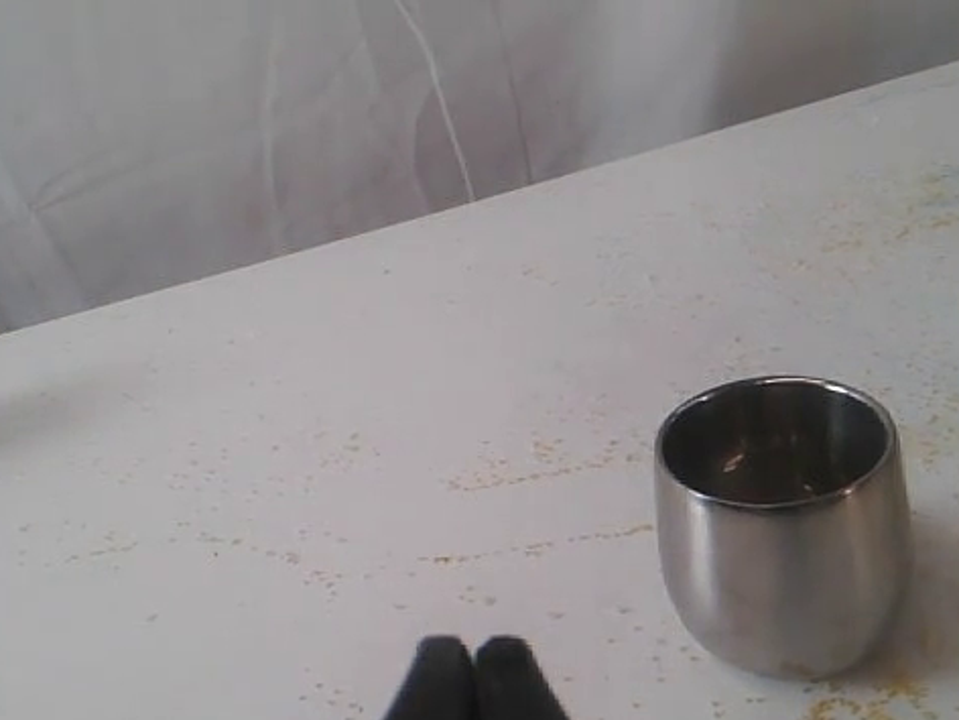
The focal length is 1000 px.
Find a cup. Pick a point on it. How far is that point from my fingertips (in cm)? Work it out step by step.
Where the fingertips would meet: pixel (473, 710), depth ≈ 12.0 cm
Cup: pixel (785, 521), depth ≈ 27.2 cm
Forward = object depth − fingertip depth = 27.2 − 12.0 = 15.2 cm
Right of the fingertips ≈ 8.7 cm
Down from the fingertips ≈ -1.1 cm
Straight-line distance = √(forward² + right² + down²) = √(15.2² + 8.7² + (-1.1)²) = 17.5 cm
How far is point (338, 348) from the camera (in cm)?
57.5
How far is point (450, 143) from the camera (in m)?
0.78
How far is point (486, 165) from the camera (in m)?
0.79
